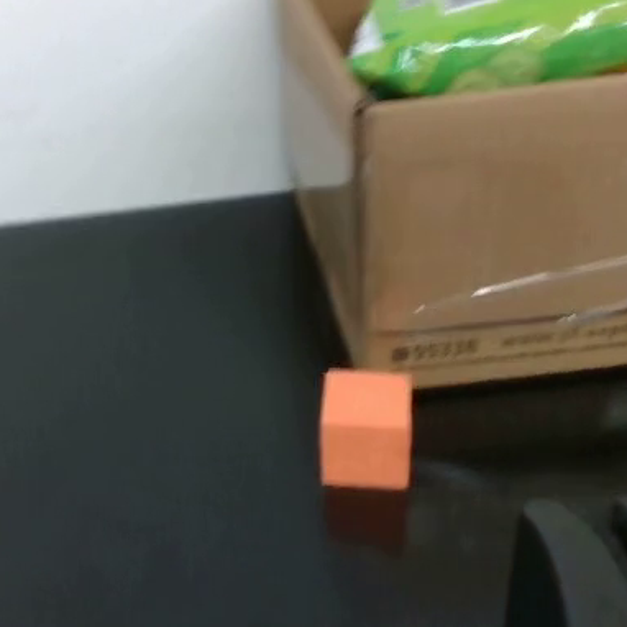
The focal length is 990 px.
width of the orange foam cube at x=366, y=406: 4 cm
camera-to-box at x=527, y=230 distance: 43 cm
